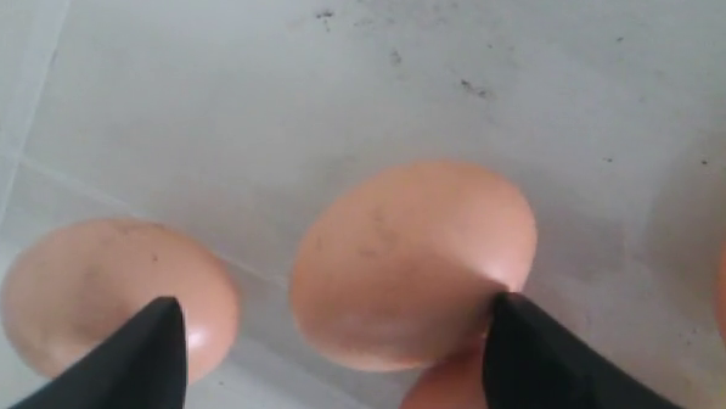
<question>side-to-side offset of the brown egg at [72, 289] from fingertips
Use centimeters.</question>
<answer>5.9cm left.</answer>
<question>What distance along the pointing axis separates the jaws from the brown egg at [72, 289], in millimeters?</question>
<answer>16mm.</answer>
